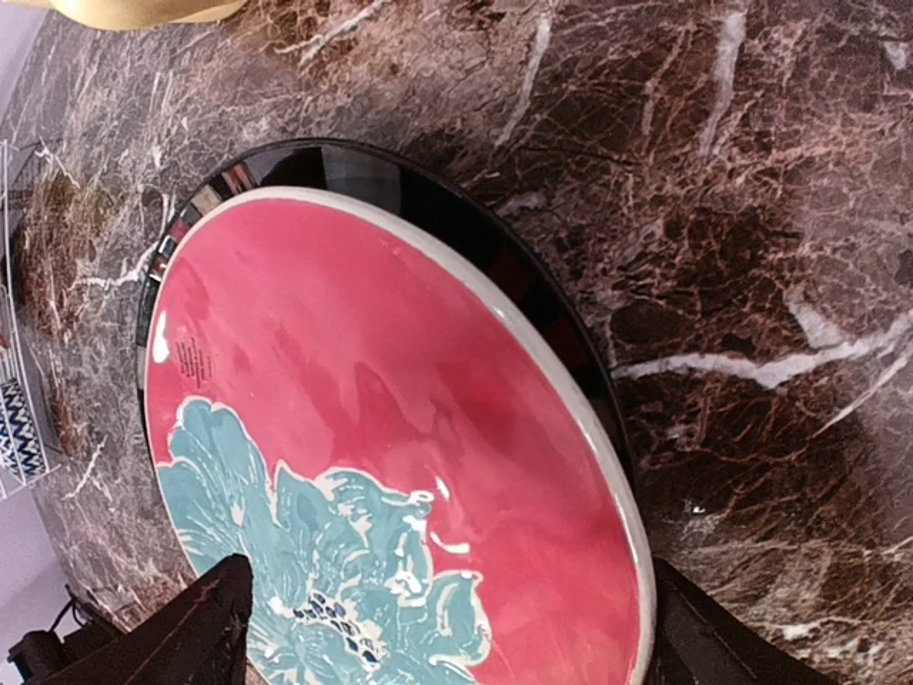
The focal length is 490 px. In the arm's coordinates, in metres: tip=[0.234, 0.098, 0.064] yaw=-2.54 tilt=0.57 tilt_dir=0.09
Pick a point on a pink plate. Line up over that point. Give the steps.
Pink plate: at (368, 428)
Going straight down, the gripper lands at: (491, 539)
Error right in the image ~ -0.040 m
Error up in the image ~ 0.021 m
Image right, in the arm's axes = (cos(yaw), sin(yaw)) = (cos(-2.54), sin(-2.54)) = (-0.824, -0.566)
Image up, in the arm's axes = (-sin(yaw), cos(yaw)) = (0.566, -0.824)
Move = error right * image right + error up * image up = -0.040 * (-0.824, -0.566) + 0.021 * (0.566, -0.824) = (0.045, 0.005) m
Target = tip + move = (0.234, 0.098) + (0.045, 0.005) = (0.279, 0.103) m
Distance to move = sqrt(0.045**2 + 0.005**2) = 0.045 m
Already lined up (within 0.02 m)? 0.045 >= 0.02, so no
